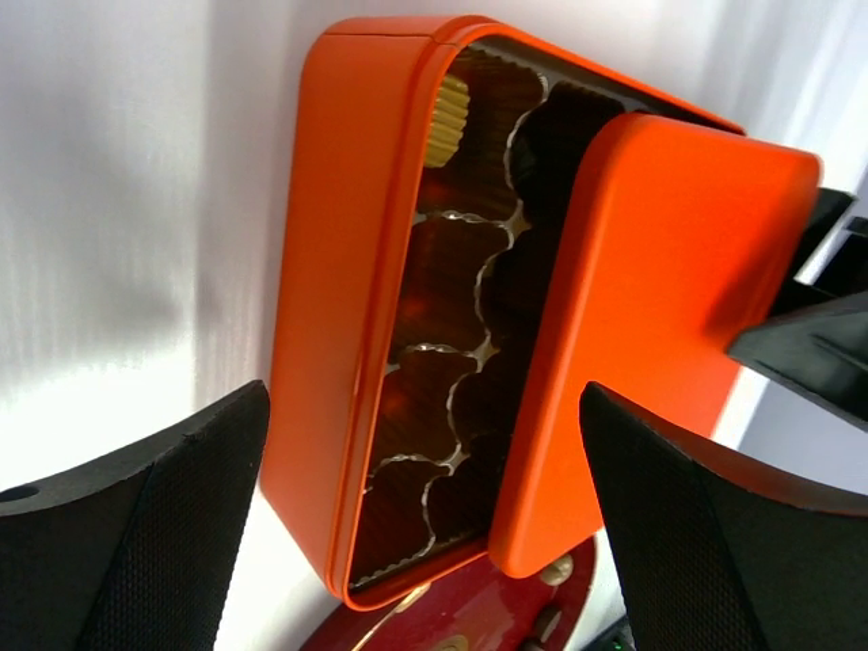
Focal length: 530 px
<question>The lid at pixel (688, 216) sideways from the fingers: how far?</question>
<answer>0.091m to the right.</answer>
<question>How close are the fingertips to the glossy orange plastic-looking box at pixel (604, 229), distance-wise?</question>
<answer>Around 0.071m.</answer>
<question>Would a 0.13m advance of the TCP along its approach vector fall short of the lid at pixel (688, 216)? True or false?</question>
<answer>False.</answer>
